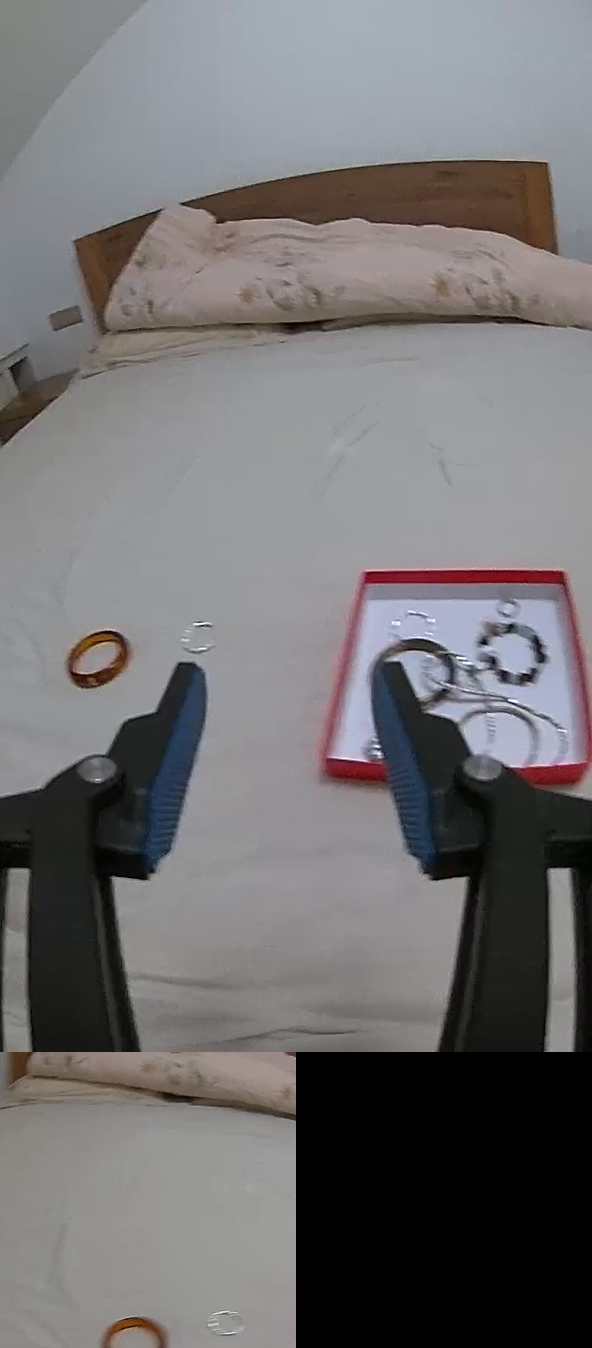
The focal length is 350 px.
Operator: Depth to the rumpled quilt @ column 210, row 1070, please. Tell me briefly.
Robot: About 1308 mm from the camera.
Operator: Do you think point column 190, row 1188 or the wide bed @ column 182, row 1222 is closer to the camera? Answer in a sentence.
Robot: The nearer one is the wide bed @ column 182, row 1222.
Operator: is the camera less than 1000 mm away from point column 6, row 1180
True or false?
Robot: True
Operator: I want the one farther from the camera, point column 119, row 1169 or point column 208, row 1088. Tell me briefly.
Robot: point column 208, row 1088
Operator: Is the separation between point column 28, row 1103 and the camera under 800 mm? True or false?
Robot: False
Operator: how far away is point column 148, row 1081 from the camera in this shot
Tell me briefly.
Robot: Around 1343 mm.
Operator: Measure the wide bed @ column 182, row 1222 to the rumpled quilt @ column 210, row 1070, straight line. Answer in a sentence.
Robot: They're about 914 mm apart.
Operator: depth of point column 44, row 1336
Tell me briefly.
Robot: Roughly 383 mm from the viewpoint.
